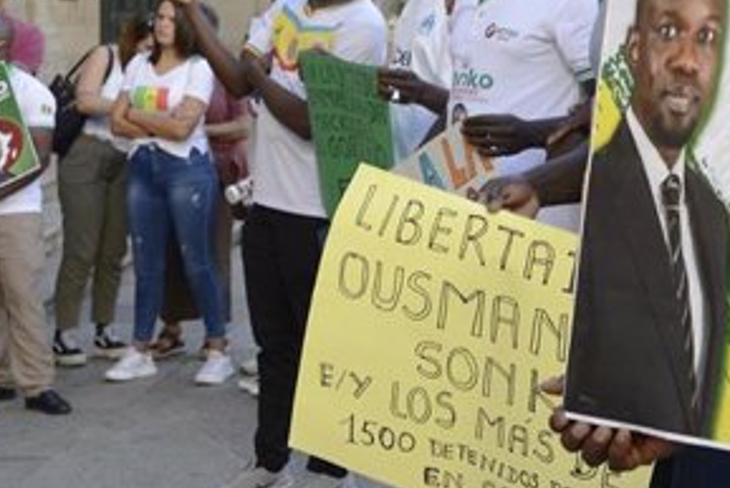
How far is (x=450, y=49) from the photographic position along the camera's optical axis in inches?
182

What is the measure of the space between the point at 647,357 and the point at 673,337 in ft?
0.14

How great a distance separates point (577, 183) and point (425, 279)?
1.31 ft

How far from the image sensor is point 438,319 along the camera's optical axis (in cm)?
369

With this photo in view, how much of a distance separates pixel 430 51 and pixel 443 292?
1.75 meters

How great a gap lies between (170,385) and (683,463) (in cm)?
475

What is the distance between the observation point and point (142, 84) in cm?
776

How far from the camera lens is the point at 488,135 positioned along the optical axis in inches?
165

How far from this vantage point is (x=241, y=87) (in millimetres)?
5937

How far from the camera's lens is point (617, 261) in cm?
205

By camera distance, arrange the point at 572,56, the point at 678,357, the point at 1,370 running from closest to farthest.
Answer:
the point at 678,357, the point at 572,56, the point at 1,370

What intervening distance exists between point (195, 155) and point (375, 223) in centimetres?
421

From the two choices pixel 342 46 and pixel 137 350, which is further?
pixel 137 350

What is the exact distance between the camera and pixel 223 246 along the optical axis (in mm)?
8256

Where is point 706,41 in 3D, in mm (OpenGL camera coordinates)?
(412, 244, -1988)

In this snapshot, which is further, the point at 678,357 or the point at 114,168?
the point at 114,168

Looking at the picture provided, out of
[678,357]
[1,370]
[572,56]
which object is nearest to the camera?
[678,357]

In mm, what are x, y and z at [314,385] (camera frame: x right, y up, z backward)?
(-113, -321, -3868)

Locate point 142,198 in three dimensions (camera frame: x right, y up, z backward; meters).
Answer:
(-1.01, 0.21, -7.84)

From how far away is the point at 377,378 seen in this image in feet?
12.5

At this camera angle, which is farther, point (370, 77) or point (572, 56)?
point (370, 77)

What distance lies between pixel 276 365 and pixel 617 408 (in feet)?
11.3

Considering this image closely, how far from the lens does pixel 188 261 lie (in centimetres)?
782
